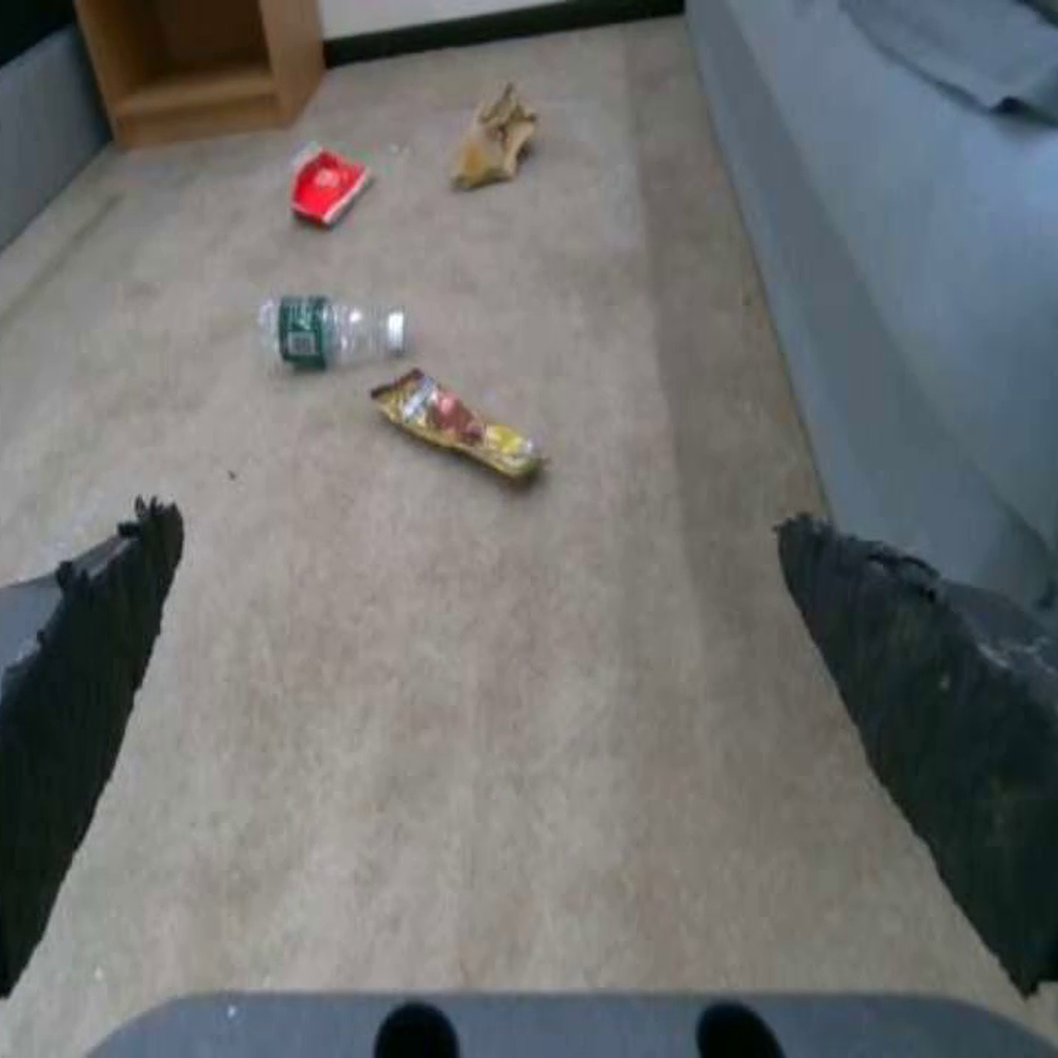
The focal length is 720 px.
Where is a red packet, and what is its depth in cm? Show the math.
Position in the image: (328, 187)
Edges: (291, 175), (355, 201)
Size in the image = sqrt((355 - 291)^2 + (201 - 175)^2) = 69 px
Real size: about 10.5 cm
Distance = focal length * real size / size in the image = 720 * 10.5 / 69 = 109.6 cm
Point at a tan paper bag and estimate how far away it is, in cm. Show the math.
Position in the image: (494, 135)
Edges: (469, 129), (523, 156)
Size in the image = sqrt((523 - 469)^2 + (156 - 129)^2) = 60 px
Real size: about 9.2 cm
Distance = focal length * real size / size in the image = 720 * 9.2 / 60 = 110.4 cm
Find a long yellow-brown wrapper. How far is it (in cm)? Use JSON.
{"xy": [459, 423], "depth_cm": 72.7}
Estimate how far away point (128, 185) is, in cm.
138.5
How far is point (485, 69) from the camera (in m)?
1.499
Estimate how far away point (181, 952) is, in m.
0.451
